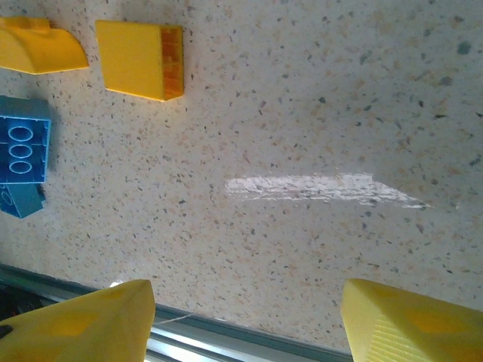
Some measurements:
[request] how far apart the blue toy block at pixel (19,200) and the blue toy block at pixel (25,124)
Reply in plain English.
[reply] They're about 8.4 cm apart.
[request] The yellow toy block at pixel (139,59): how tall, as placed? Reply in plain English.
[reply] Its top is 1.6 cm up.
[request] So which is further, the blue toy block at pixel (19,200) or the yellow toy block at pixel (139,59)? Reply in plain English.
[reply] It would be the blue toy block.
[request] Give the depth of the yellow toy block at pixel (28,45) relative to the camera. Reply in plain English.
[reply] About 14.3 cm from the camera.
